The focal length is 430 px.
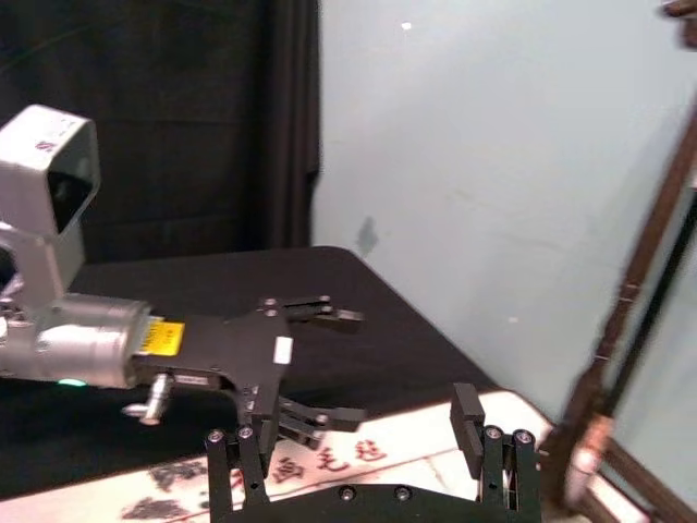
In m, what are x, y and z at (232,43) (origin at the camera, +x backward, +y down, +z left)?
(-0.817, -0.420, 0.217)

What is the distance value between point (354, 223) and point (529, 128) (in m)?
0.427

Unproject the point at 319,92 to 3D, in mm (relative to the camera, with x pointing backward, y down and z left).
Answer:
(-891, -354, 55)

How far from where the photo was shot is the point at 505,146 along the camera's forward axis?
45.0 cm

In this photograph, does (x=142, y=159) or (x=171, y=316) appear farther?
(x=142, y=159)

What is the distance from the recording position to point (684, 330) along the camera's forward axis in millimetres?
311

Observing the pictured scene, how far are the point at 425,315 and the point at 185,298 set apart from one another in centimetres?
33.5

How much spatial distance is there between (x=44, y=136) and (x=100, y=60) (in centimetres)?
68.7

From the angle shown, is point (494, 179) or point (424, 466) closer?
point (424, 466)

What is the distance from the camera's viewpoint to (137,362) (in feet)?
0.881

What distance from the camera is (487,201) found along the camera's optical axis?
483 mm

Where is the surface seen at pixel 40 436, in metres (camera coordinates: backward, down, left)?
(-0.360, 0.148, 0.259)

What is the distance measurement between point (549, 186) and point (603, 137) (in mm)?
66

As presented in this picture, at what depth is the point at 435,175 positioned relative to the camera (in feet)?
1.861

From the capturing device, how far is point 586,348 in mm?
385

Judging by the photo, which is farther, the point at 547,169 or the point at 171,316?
the point at 547,169

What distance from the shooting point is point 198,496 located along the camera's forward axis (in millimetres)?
323

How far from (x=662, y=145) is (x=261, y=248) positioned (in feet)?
2.665

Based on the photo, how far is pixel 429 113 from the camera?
56.3 cm

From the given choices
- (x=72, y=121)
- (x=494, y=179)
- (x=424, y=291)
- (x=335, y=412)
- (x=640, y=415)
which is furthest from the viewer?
(x=424, y=291)

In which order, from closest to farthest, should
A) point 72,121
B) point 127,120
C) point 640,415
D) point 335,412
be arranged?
point 72,121 → point 335,412 → point 640,415 → point 127,120

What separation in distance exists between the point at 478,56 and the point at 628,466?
1.359 ft

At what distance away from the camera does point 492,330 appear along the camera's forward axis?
493mm
